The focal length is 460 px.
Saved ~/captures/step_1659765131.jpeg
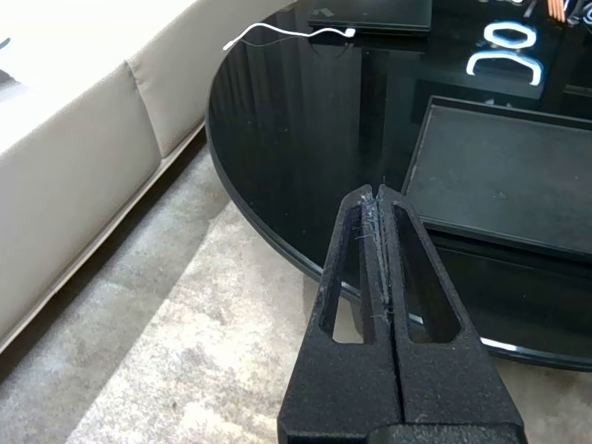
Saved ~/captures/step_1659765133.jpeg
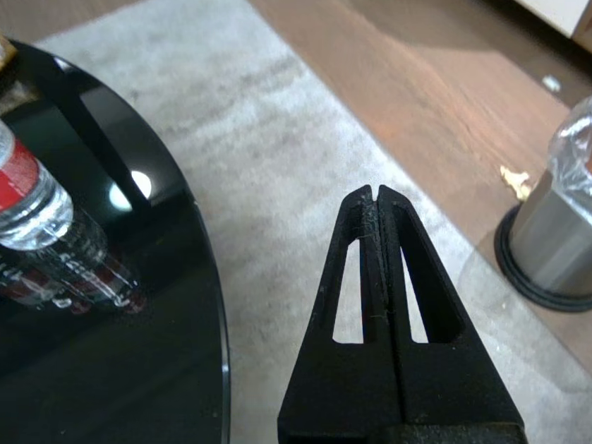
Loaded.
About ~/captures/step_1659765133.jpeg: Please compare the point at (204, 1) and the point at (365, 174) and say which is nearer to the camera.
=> It's the point at (365, 174).
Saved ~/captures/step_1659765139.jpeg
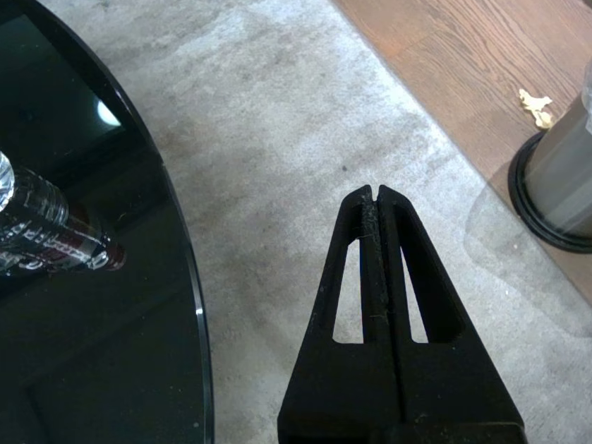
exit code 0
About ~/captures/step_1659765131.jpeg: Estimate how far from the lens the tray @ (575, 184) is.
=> It's about 0.516m away.
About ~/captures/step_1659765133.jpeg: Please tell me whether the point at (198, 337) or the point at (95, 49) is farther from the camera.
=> The point at (95, 49) lies farther out.
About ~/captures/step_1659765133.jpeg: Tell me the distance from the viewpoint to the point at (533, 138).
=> Roughly 0.959m from the viewpoint.
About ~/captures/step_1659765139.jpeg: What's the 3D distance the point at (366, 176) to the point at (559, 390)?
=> That's roughly 0.447m.
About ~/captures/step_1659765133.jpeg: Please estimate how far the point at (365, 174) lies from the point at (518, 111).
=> About 0.395m apart.
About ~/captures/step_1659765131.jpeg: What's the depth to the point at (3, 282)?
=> 0.759m or so.
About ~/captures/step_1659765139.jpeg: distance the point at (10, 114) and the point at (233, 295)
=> Roughly 0.441m.
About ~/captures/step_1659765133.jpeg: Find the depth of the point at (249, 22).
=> It's roughly 1.218m from the lens.
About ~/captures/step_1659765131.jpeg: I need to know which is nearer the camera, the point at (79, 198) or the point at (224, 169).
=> The point at (224, 169), by the look of it.
